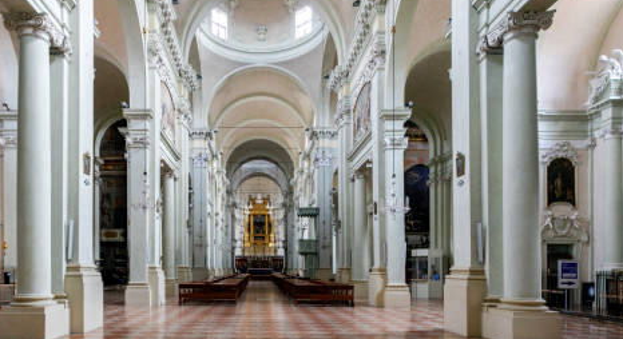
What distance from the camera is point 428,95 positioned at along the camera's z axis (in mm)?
22860

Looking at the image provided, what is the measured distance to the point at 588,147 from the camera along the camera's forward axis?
16.3 meters

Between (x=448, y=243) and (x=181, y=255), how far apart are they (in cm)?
1084

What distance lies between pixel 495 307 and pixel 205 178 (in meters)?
22.9

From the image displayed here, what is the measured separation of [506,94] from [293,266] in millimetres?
41023

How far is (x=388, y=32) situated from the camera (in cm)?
1447

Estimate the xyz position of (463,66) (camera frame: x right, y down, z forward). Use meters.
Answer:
(2.36, -1.61, 8.85)

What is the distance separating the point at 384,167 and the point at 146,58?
6689 millimetres

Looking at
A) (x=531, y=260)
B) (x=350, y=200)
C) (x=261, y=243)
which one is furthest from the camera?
(x=261, y=243)

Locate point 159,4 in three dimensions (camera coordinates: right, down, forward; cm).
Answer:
(-404, -439, 1486)

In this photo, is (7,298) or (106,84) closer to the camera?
(7,298)

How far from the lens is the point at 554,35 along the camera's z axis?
15.9m

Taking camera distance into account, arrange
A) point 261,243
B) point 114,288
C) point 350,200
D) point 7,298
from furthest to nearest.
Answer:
point 261,243 > point 114,288 > point 350,200 > point 7,298

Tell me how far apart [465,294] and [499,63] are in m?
3.40

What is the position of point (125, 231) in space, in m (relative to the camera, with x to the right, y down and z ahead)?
(-9.31, 3.11, 27.61)

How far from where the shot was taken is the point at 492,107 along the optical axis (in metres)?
8.28

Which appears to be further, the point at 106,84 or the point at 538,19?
the point at 106,84

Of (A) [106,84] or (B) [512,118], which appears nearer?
(B) [512,118]

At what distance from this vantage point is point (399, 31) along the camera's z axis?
44.7ft

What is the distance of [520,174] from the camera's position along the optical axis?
7519 millimetres

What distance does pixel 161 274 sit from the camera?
1473 centimetres

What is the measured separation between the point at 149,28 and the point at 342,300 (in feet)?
29.6

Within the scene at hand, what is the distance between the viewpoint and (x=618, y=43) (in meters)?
15.4
